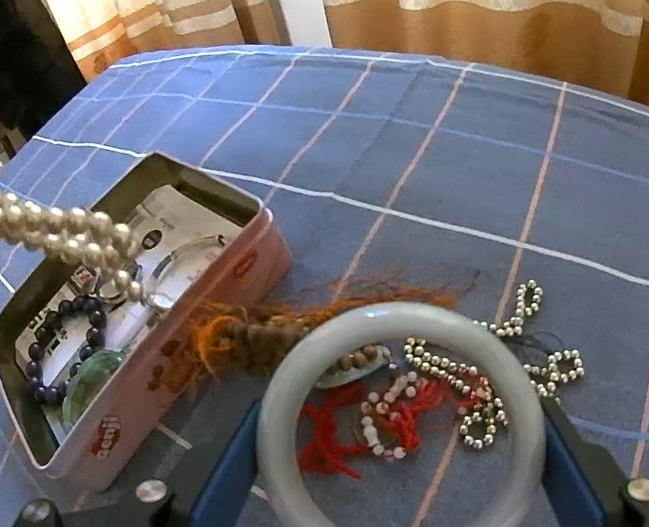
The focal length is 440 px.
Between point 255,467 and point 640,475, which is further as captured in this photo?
point 640,475

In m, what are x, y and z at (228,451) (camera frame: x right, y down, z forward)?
(-0.023, 0.043, 0.092)

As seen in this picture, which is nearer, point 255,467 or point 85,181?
point 255,467

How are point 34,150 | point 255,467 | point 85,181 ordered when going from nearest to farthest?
1. point 255,467
2. point 85,181
3. point 34,150

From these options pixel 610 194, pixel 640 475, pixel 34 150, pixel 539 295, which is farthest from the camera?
pixel 34 150

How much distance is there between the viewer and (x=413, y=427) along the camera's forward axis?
190mm

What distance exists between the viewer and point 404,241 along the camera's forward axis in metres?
0.261

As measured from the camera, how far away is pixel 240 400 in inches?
8.88

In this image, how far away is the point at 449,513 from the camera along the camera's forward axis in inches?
6.45

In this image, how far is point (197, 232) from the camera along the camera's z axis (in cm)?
31.1

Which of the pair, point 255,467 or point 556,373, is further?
point 556,373

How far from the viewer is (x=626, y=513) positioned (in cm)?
5.5

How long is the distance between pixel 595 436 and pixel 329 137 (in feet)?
0.932

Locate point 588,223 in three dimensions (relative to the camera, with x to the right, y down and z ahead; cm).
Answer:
(16.3, -2.7, 23.4)

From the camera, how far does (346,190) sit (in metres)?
0.300

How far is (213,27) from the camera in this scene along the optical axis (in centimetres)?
79.5

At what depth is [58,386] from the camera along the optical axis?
9.81 inches

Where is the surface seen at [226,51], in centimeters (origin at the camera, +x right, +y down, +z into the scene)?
(-13.4, -27.3, 50.4)

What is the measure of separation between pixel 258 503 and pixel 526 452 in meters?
0.150

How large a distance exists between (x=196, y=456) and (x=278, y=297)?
0.173 metres

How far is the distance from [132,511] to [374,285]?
19.4 cm

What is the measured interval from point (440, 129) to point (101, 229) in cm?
27.7

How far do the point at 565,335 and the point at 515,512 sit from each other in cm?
14.3
